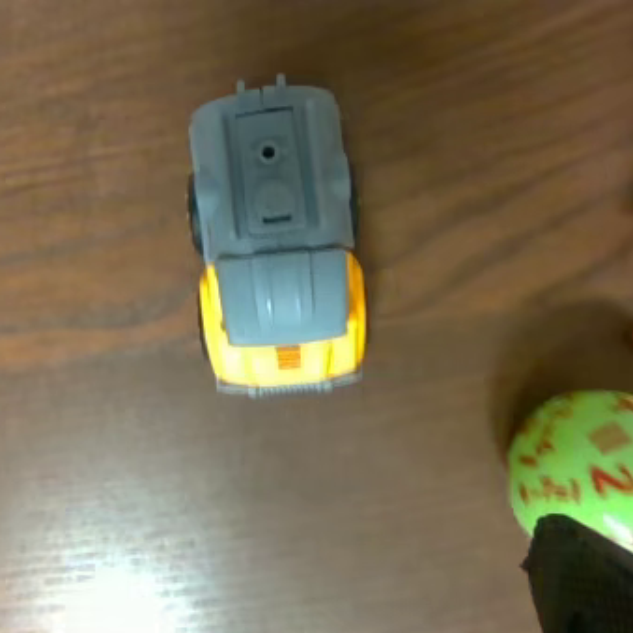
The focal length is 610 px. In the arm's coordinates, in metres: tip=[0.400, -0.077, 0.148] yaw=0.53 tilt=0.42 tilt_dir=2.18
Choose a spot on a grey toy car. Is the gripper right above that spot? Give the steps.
Grey toy car: at (271, 198)
Where the gripper would land: (254, 414)
Error right in the picture ≈ 0.006 m
Error up in the picture ≈ 0.075 m
Picture right, in the arm's axes = (cos(yaw), sin(yaw)) = (cos(0.53), sin(0.53)) = (0.863, 0.506)
Picture up, in the arm's axes = (-sin(yaw), cos(yaw)) = (-0.506, 0.863)
Move = error right * picture right + error up * picture up = 0.006 * (0.863, 0.506) + 0.075 * (-0.506, 0.863) = (-0.033, 0.068) m
New position = tip + move = (0.400, -0.077) + (-0.033, 0.068) = (0.367, -0.009) m
Length of the move = sqrt((-0.033)^2 + 0.068^2) = 0.076 m
Lined up (within 0.02 m)? 0.076 >= 0.02, so no
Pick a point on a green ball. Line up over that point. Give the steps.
Green ball: at (611, 465)
Where the gripper would land: (254, 414)
Error right in the picture ≈ 0.113 m
Error up in the picture ≈ -0.006 m
Picture right, in the arm's axes = (cos(yaw), sin(yaw)) = (cos(0.53), sin(0.53)) = (0.863, 0.506)
Picture up, in the arm's axes = (-sin(yaw), cos(yaw)) = (-0.506, 0.863)
Move = error right * picture right + error up * picture up = 0.113 * (0.863, 0.506) + (-0.006) * (-0.506, 0.863) = (0.101, 0.052) m
New position = tip + move = (0.400, -0.077) + (0.101, 0.052) = (0.501, -0.025) m
Length of the move = sqrt(0.101^2 + 0.052^2) = 0.114 m
Already lined up (within 0.02 m)? 0.114 >= 0.02, so no
